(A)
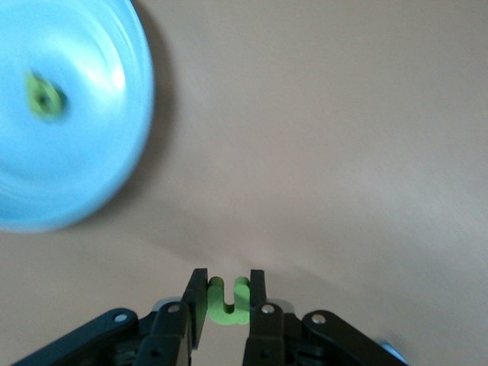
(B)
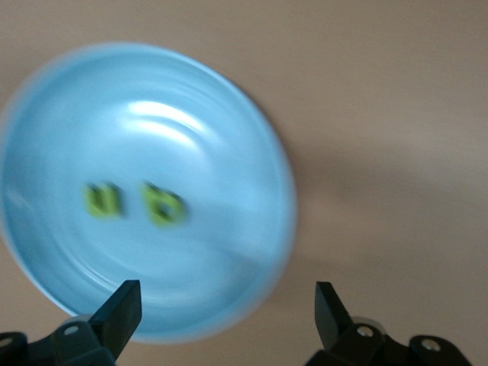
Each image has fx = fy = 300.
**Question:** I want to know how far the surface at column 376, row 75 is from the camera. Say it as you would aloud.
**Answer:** nineteen centimetres

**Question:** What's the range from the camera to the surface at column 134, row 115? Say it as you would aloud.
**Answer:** twenty centimetres

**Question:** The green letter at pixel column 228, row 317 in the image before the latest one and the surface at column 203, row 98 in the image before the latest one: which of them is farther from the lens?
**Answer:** the surface at column 203, row 98 in the image before the latest one

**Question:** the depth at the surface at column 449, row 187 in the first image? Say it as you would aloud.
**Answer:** twenty centimetres

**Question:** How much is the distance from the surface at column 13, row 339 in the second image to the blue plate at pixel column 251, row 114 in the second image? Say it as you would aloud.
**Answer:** fifteen centimetres

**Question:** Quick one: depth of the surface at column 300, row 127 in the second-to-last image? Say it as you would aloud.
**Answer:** twenty-one centimetres

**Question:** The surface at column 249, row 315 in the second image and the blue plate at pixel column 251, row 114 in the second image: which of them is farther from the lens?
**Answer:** the surface at column 249, row 315 in the second image

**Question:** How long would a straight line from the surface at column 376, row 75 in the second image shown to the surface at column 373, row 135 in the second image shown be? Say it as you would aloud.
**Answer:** four centimetres

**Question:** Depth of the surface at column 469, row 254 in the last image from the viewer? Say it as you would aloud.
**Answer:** twenty-one centimetres

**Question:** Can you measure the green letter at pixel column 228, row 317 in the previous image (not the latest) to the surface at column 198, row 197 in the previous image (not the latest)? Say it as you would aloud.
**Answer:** nine centimetres

